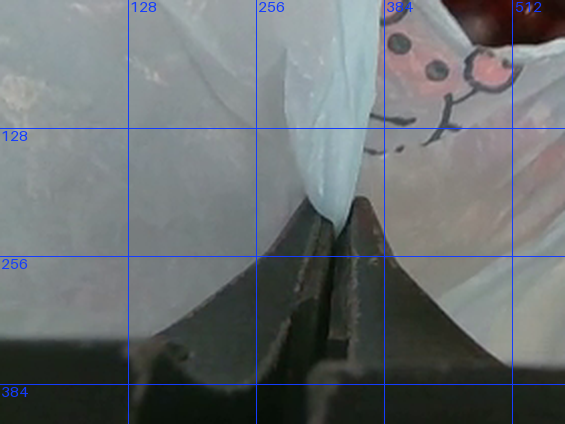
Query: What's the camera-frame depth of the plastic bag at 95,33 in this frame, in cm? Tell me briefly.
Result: Roughly 26.5 cm from the viewpoint.
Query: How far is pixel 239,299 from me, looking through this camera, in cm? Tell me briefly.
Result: 9.7 cm.
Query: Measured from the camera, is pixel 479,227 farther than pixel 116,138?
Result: Nope
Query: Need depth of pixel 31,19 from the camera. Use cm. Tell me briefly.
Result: Roughly 26.7 cm.
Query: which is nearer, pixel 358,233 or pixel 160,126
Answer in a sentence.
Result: That would be pixel 358,233.
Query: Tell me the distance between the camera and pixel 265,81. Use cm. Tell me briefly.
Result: Roughly 25.2 cm.
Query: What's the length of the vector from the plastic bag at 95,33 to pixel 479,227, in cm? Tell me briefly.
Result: Estimated: 14.1 cm.
